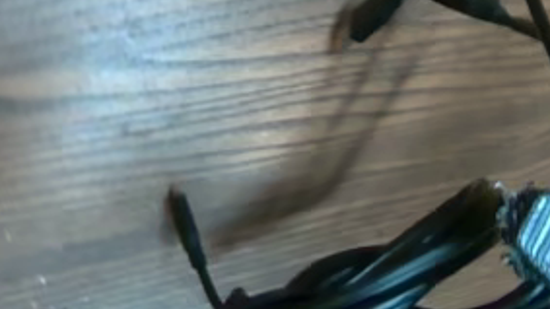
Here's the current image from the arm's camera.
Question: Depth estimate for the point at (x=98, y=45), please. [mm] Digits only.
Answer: 264

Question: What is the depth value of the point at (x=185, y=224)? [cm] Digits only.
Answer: 28

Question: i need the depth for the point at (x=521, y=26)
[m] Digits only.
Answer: 0.34

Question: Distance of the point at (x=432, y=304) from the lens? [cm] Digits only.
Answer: 34

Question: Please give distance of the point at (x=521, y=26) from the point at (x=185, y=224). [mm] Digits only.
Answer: 209

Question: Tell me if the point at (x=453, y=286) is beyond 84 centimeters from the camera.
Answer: No.

